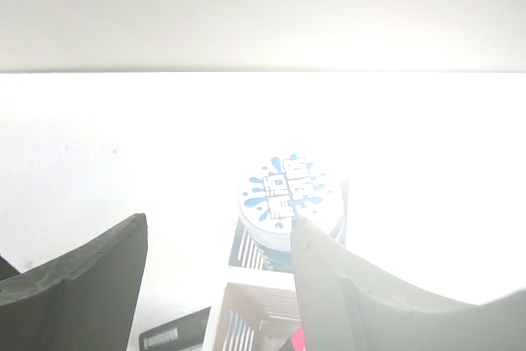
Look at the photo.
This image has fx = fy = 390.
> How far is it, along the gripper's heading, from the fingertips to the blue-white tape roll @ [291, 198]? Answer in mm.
Approximately 55 millimetres.
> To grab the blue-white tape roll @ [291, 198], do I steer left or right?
That's right.
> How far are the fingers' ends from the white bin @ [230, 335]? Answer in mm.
133 millimetres from the fingertips.
